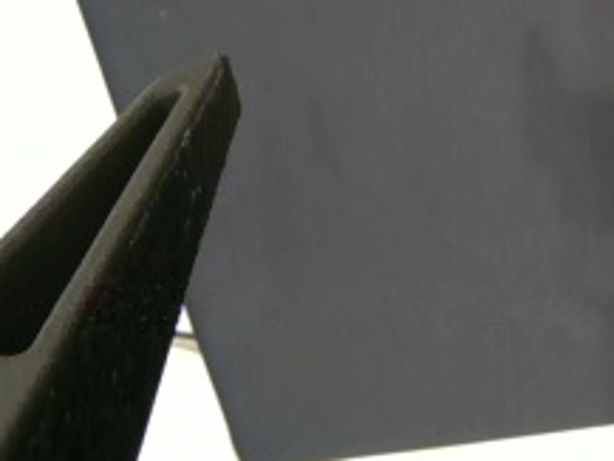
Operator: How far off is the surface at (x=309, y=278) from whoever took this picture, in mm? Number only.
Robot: 399
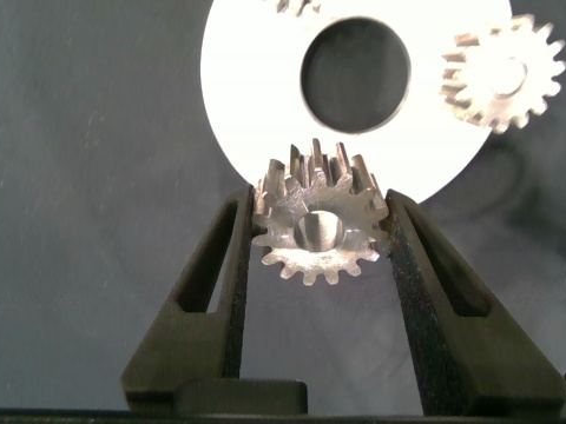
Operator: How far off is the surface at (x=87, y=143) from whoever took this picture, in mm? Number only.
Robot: 189
